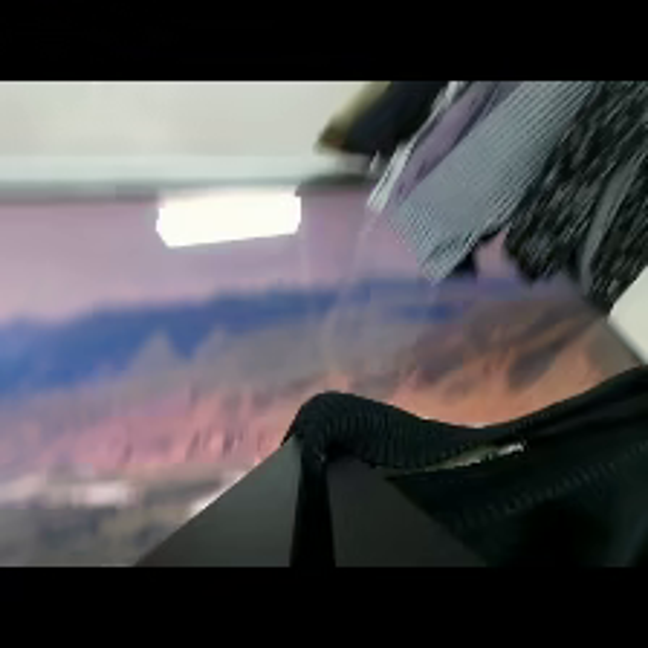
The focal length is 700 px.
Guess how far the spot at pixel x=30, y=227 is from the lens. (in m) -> Depth: 0.894m.
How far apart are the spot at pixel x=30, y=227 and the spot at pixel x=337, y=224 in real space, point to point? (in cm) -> ~45.8cm
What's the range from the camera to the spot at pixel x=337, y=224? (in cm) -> The spot at pixel x=337, y=224 sits about 110.4cm away.
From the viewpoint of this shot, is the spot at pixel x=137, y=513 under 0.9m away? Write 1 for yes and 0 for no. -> 1
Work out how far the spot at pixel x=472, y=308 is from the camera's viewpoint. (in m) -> Roughly 1.077m from the viewpoint.
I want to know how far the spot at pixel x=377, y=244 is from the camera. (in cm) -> Roughly 110.2cm from the viewpoint.
